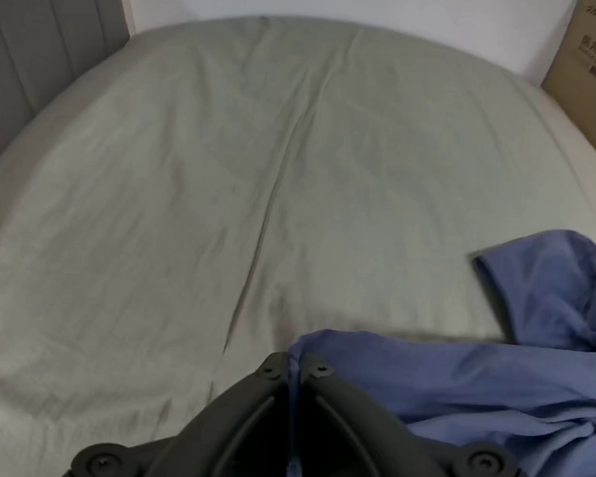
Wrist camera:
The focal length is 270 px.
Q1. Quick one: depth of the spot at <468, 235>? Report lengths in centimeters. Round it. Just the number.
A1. 22

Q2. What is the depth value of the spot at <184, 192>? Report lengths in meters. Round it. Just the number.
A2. 0.23

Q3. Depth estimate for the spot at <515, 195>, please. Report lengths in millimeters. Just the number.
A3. 259

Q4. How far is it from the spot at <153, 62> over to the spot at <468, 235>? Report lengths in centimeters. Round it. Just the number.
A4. 60

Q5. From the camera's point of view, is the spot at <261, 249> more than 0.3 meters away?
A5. no

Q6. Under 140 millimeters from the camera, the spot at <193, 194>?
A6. no

